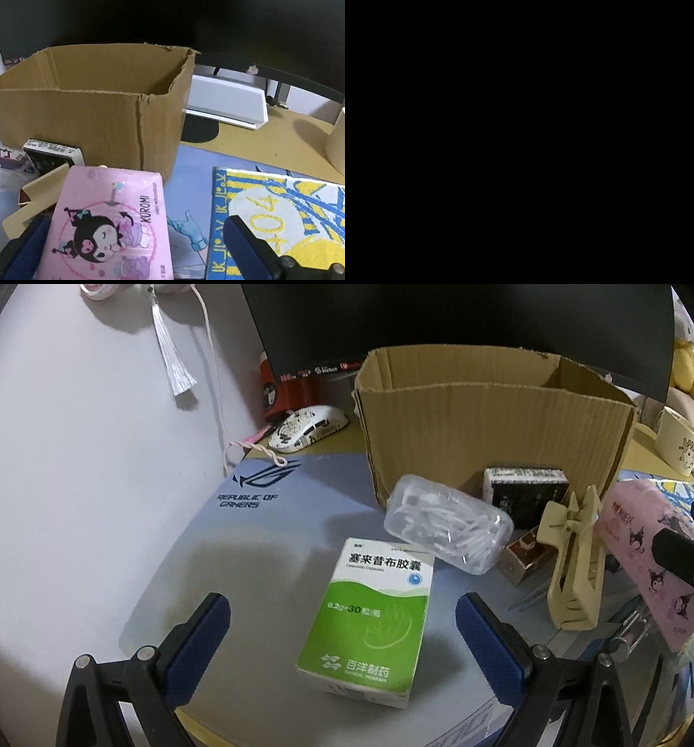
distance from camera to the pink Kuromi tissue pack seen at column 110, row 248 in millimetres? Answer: Roughly 89 millimetres
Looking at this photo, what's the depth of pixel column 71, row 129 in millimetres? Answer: Roughly 165 millimetres
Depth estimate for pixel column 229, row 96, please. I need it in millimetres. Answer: Roughly 297 millimetres
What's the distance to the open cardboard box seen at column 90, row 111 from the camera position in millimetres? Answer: Roughly 149 millimetres
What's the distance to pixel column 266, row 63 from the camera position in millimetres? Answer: Roughly 253 millimetres
